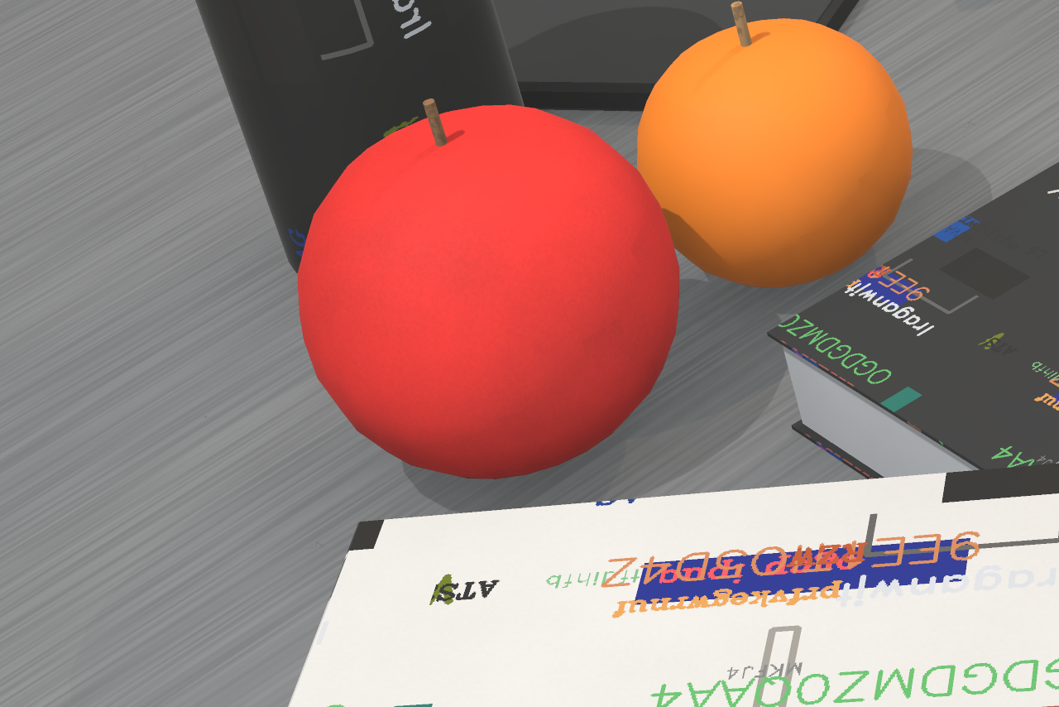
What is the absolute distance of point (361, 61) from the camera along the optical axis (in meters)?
0.73

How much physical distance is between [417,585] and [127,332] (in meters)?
0.26

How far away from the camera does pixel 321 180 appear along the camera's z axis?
2.448ft

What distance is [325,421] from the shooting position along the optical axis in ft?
2.40

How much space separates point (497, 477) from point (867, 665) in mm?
192

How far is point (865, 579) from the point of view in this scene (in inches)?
20.34

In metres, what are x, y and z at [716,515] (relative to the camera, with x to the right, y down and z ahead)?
(0.032, 0.027, 0.541)

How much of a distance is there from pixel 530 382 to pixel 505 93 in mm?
125

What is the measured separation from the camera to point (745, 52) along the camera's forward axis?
0.70 meters

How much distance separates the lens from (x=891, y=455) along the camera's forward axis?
65.0cm

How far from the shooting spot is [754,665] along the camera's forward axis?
506 mm

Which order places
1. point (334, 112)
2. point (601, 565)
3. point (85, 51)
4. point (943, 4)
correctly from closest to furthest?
1. point (601, 565)
2. point (334, 112)
3. point (943, 4)
4. point (85, 51)

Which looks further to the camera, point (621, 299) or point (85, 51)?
point (85, 51)

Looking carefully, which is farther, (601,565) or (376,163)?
(376,163)

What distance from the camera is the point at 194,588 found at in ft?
2.27

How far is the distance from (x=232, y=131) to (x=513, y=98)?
0.415 ft

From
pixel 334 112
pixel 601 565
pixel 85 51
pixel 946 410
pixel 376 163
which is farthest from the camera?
pixel 85 51

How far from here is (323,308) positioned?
0.66m

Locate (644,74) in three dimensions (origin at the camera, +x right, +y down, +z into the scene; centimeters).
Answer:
(2.9, -7.1, 81.1)

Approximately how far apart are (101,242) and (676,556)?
33.1cm

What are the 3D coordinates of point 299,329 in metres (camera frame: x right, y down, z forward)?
(-0.056, -0.006, 0.768)

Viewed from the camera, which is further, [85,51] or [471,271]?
[85,51]

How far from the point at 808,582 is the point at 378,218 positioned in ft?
0.56
